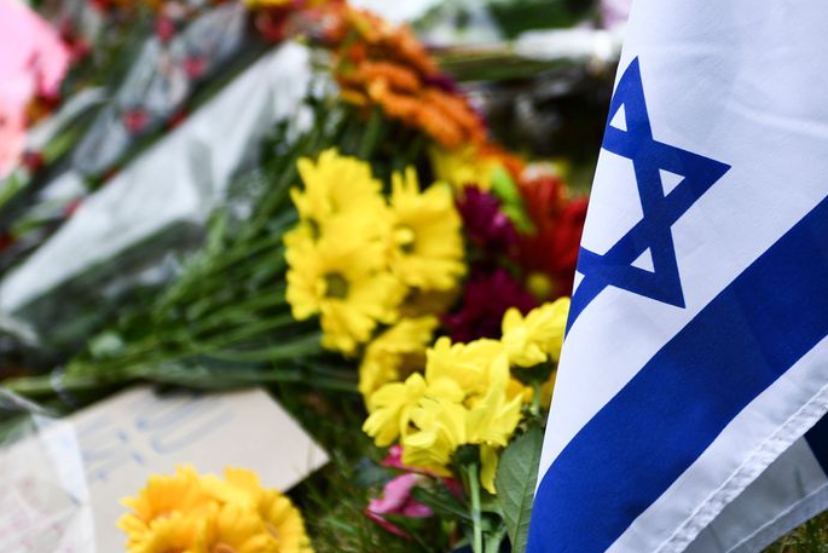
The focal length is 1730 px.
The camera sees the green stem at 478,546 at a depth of 75.8 cm.
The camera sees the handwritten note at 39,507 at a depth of 91.3 cm.
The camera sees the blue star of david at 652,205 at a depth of 70.2 cm.
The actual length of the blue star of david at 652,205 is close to 9.4 cm.
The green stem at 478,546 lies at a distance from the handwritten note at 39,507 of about 27.6 cm.
